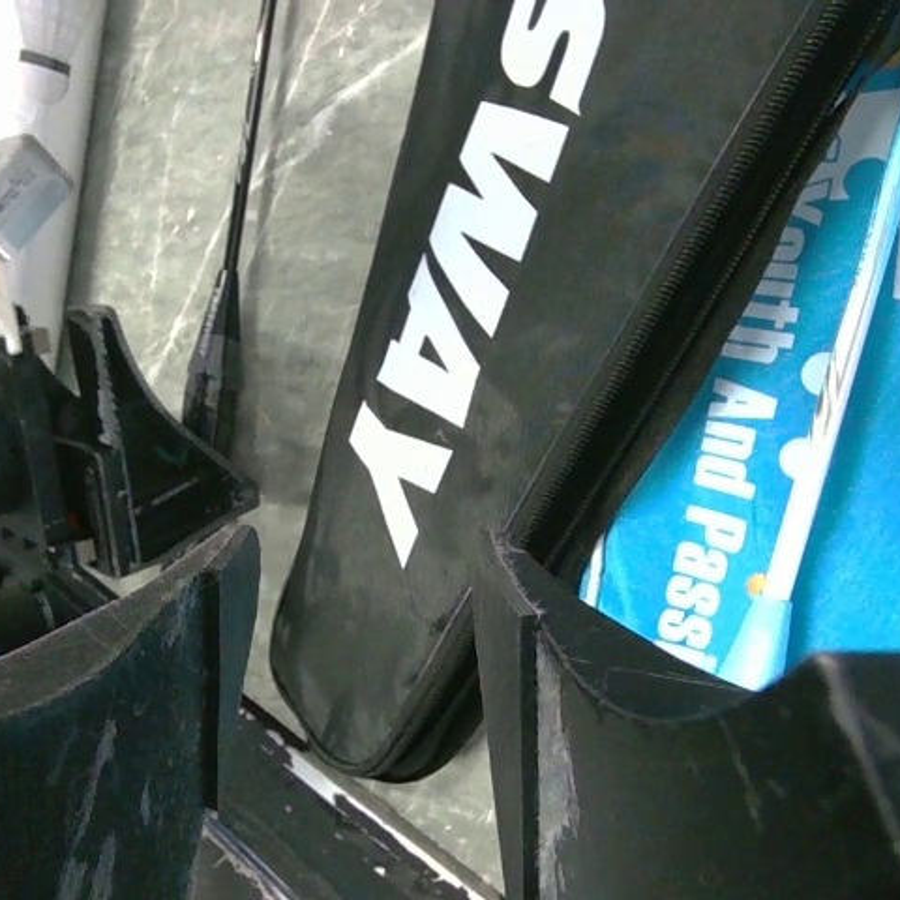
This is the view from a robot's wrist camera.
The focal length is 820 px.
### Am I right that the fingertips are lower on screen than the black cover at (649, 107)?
yes

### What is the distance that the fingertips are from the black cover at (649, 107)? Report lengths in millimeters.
164 mm

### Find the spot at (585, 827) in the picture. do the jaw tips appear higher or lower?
higher

